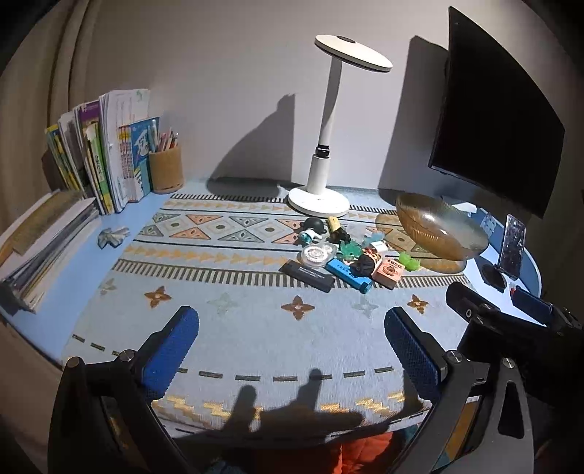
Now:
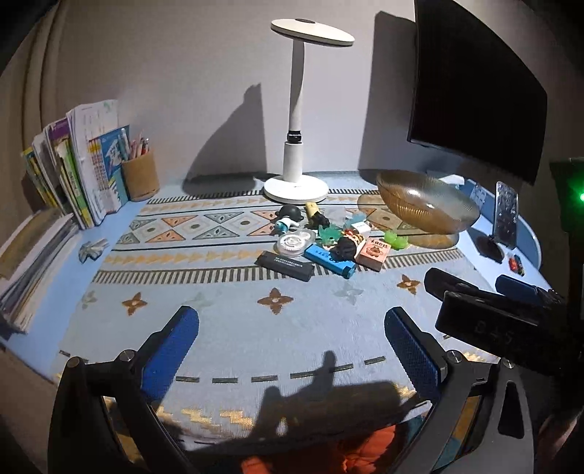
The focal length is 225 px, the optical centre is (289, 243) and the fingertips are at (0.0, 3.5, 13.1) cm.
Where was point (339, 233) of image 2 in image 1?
[359, 250]
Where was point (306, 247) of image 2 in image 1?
[328, 260]
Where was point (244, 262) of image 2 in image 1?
[269, 268]
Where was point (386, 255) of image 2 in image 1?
[400, 275]
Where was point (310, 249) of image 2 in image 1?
[332, 263]
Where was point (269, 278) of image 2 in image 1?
[293, 286]
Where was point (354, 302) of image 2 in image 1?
[369, 316]
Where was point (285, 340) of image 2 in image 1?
[306, 345]
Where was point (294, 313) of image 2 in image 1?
[315, 321]
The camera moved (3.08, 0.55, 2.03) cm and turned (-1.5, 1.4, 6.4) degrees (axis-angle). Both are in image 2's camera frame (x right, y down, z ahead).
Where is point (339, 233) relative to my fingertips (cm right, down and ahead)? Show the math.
Same point in image 1: (359, 250)
Lens distortion: too large to triangulate
Depth ≈ 36.9 cm
Right of the camera = (x − centre x) × depth / focal length = (339 − 289) × 36.9 / 225 = 8.2 cm
Down from the camera = (y − centre y) × depth / focal length = (233 − 243) × 36.9 / 225 = -1.6 cm
From the fingertips = (right, down, depth) − fingertips = (8.2, -1.6, 36.9) − (0.0, 3.5, 13.1) = (8.2, -5.1, 23.8) cm
If I closed now, would that point be between the fingertips? no
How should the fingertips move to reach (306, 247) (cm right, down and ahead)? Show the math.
Same point in image 1: (328, 260)
Lens distortion: small
Without the rotation = (328, 260) rotated by (1.5, -1.4, -6.4) degrees = (324, 250)
Shift in x = 324 − 306 = 18 px
Pixels from centre = 324 − 289 = 35 px
Depth = (focal length × move right − pixels from centre × move ahead) / shift = (225 × 3.08 − 35 × 2.03) / 18 = (693 − 71.05) / 18 = 621.95 / 18 = 34.6 cm
Right of the camera = (x − centre x) × depth / focal length = (306 − 289) × 34.6 / 225 = 2.6 cm
Down from the camera = (y − centre y) × depth / focal length = (247 − 243) × 34.6 / 225 = 0.6 cm
From the fingertips = (right, down, depth) − fingertips = (2.6, 0.6, 34.6) − (0.0, 3.5, 13.1) = (2.6, -2.9, 21.5) cm
If I closed now, would that point be between the fingertips? no
